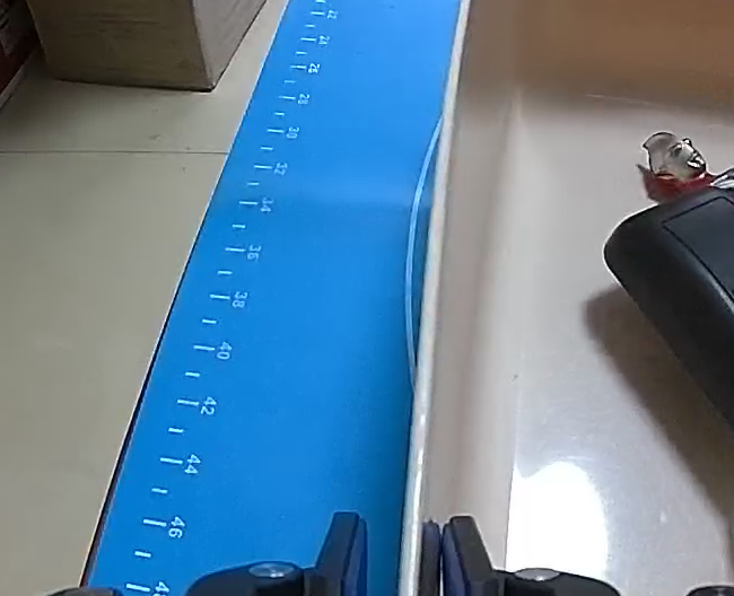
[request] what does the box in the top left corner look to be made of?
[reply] It looks like cardboard.
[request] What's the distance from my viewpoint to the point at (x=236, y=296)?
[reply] 27.0 centimetres
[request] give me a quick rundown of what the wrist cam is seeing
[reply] The gripper's dark fingers are at the bottom of the frame, on either side of the thin wall of a pale, shiny tray or bin. Left of the wall is a blue mat with white ruler markings on a beige tiled surface, with part of a box at the top left. Inside the tray on the right are a black object and a small red and silvery item.
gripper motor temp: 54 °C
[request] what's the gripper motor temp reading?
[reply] The gripper motor temp reads 54 °C.
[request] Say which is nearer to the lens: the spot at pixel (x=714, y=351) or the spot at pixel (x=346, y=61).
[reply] the spot at pixel (x=714, y=351)
